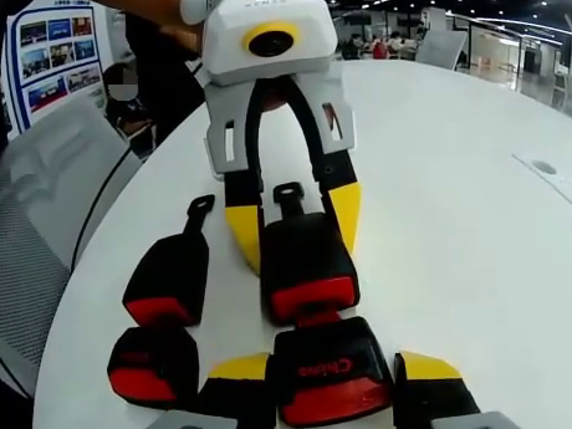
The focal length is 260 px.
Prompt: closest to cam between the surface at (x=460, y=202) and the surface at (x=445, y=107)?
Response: the surface at (x=460, y=202)

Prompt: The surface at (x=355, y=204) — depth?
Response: 0.168 meters

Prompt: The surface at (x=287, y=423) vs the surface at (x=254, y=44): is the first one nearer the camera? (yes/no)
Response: yes

